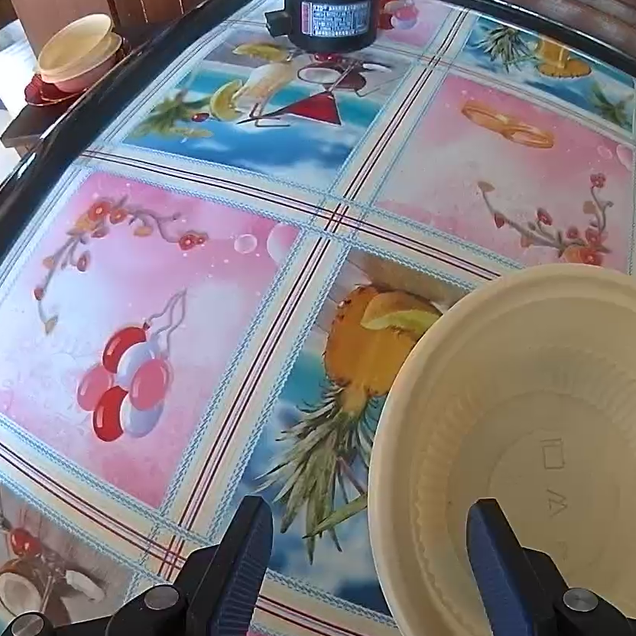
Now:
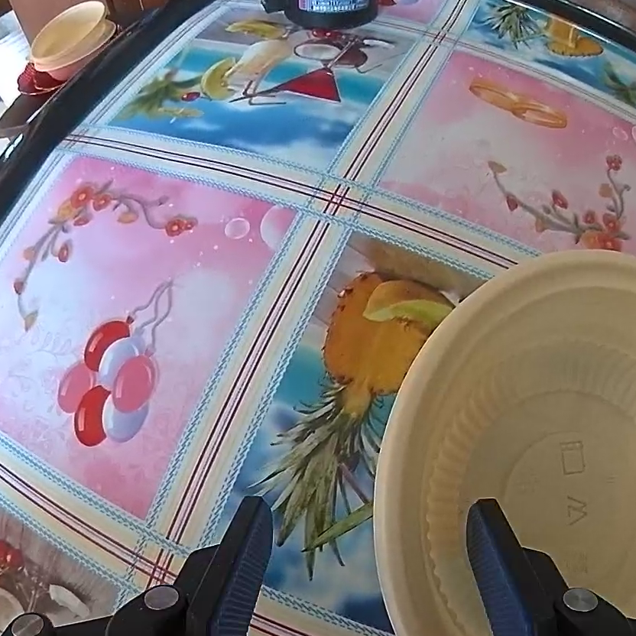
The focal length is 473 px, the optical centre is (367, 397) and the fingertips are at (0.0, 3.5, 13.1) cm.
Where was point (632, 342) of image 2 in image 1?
[610, 348]
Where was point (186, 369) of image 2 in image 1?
[199, 371]
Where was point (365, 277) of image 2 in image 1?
[362, 290]
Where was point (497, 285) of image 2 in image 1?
[481, 295]
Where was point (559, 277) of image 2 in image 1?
[541, 288]
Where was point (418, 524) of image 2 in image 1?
[409, 512]
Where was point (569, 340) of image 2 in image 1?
[549, 346]
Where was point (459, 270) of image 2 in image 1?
[448, 283]
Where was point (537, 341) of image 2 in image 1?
[518, 346]
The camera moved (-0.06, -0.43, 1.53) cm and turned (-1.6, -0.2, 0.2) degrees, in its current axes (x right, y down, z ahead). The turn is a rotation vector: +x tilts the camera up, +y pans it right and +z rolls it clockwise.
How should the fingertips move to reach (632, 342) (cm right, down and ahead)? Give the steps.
Match in image 1: (610, 348)
Lens distortion: too large to triangulate
Estimated depth ≈ 13.6 cm
Right of the camera ≈ 8.6 cm
Down from the camera ≈ -1.8 cm
Offset = (right, down, depth) - fingertips = (8.6, -1.8, 13.6) - (0.0, 3.5, 13.1) = (8.6, -5.3, 0.5) cm
Between the fingers? no
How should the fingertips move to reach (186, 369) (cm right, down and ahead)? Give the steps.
Match in image 1: (199, 371)
Lens distortion: too large to triangulate
Estimated depth ≈ 14.9 cm
Right of the camera ≈ -6.0 cm
Down from the camera ≈ -0.9 cm
Offset = (right, down, depth) - fingertips = (-6.0, -0.9, 14.9) - (0.0, 3.5, 13.1) = (-6.0, -4.4, 1.8) cm
Between the fingers? no
